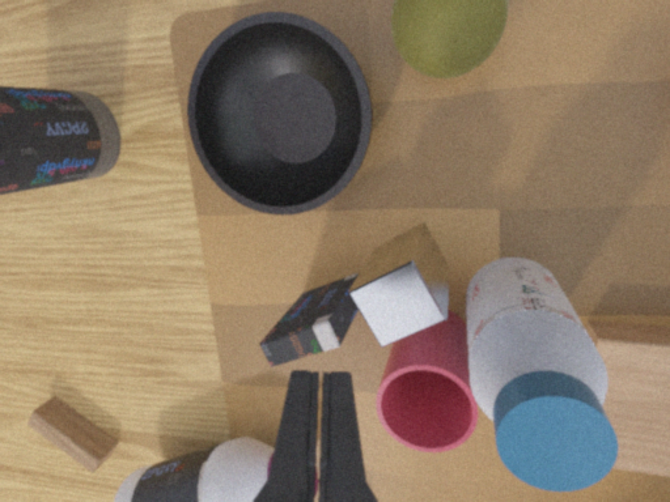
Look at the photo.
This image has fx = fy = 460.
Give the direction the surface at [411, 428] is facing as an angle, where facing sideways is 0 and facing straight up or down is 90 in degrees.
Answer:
1°
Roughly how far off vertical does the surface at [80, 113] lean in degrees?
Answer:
0°
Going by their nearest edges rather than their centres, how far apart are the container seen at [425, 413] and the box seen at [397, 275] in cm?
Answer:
1.2 cm
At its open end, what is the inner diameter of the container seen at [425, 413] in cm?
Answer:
3.5 cm
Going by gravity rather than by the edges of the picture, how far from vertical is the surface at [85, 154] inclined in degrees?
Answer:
0°
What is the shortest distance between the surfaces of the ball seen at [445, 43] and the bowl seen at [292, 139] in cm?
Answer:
1.5 cm
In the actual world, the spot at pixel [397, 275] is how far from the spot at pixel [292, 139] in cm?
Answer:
9.4 cm
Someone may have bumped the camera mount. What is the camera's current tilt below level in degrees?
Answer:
68°
